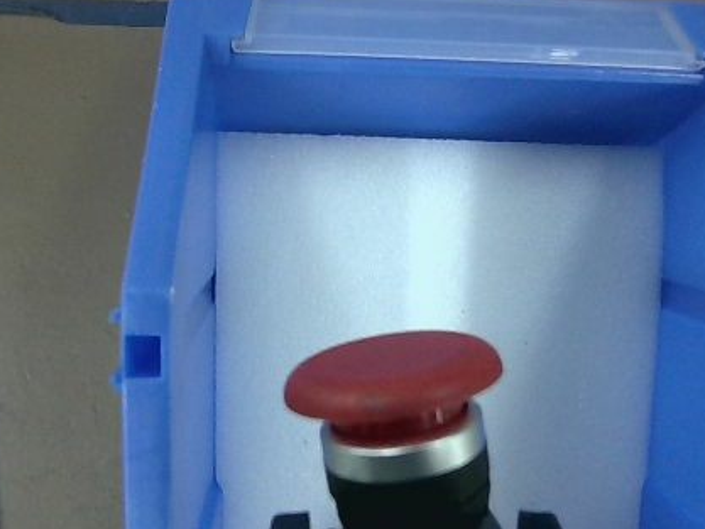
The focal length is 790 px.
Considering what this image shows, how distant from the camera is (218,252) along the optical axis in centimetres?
29.6

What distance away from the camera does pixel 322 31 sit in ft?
0.835

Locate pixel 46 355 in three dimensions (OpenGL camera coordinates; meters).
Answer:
(-0.125, -0.037, -0.322)

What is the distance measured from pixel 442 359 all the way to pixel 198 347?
11.4 cm

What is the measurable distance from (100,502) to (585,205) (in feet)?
0.768

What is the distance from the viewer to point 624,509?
1.051 ft

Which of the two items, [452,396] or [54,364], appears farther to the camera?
[54,364]

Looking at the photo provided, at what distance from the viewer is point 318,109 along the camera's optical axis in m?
0.278

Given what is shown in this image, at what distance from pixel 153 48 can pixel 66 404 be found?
149 mm

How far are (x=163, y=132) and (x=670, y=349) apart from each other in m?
0.207

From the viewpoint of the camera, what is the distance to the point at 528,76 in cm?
26.2

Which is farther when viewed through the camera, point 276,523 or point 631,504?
point 631,504

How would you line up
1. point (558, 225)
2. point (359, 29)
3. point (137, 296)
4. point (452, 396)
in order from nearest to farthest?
point (452, 396)
point (137, 296)
point (359, 29)
point (558, 225)

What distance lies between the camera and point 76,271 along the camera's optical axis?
12.57 inches

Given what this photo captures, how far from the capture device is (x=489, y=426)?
0.312 meters

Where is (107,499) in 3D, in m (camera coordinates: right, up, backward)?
(-0.104, -0.099, -0.331)

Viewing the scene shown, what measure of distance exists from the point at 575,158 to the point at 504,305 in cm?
6.3

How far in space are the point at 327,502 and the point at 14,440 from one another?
0.133 m

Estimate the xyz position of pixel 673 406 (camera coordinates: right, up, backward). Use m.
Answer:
(0.123, -0.055, -0.301)

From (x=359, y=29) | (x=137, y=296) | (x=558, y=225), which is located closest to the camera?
(x=137, y=296)

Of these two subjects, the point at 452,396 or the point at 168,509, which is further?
the point at 168,509

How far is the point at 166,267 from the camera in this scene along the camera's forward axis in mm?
191

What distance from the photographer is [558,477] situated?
1.037 feet
